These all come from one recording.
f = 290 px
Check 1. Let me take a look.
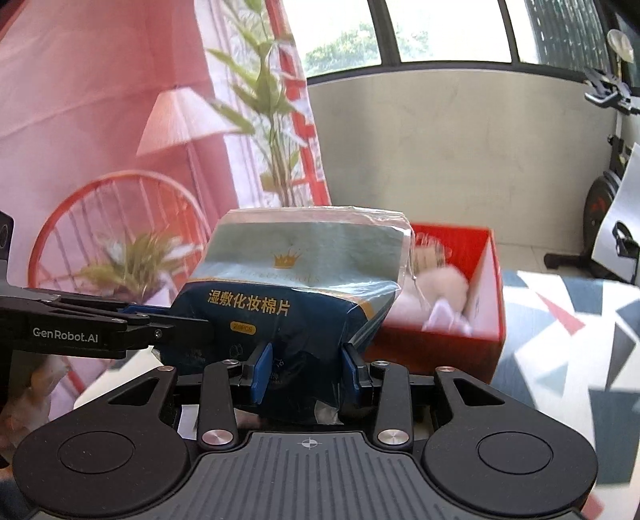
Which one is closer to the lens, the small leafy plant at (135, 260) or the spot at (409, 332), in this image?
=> spot at (409, 332)
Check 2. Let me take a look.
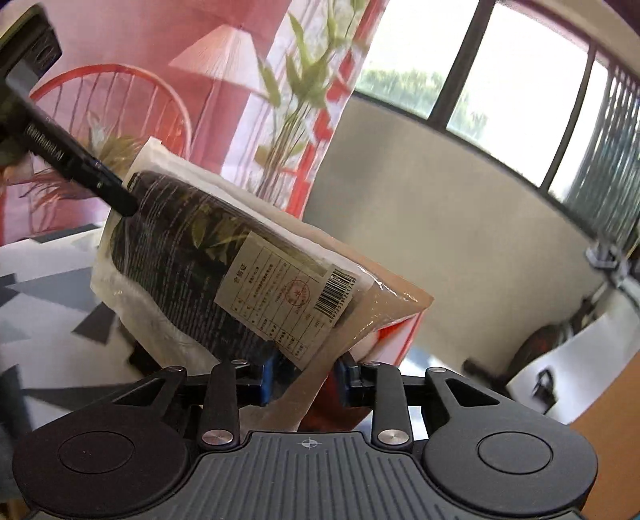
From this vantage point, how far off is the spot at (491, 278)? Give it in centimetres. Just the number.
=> 145.6
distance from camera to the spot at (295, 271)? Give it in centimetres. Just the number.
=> 13.5
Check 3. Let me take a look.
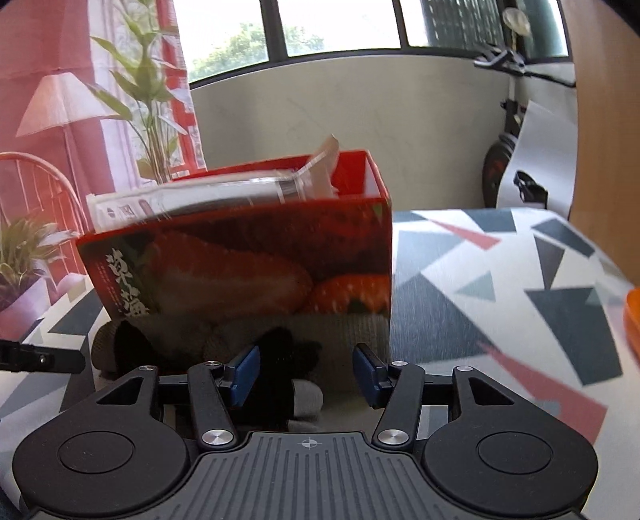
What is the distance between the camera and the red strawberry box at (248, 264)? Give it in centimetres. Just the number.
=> 22.8
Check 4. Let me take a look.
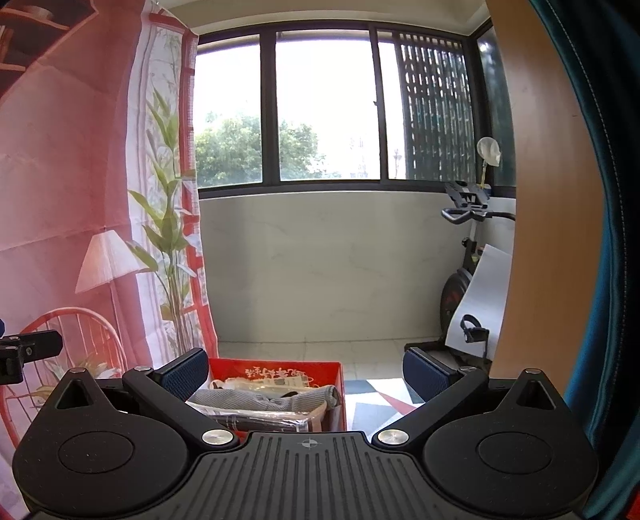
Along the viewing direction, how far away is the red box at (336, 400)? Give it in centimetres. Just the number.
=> 50.3
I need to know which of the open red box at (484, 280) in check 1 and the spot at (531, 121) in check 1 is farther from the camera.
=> spot at (531, 121) in check 1
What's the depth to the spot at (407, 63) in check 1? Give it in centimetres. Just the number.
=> 130.4
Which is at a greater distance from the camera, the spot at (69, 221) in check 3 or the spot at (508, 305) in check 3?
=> spot at (69, 221) in check 3
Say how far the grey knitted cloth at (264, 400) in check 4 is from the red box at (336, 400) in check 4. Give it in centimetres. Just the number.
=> 13.7
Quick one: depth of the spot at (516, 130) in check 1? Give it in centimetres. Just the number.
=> 112.9
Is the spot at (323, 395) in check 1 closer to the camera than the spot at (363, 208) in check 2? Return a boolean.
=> True
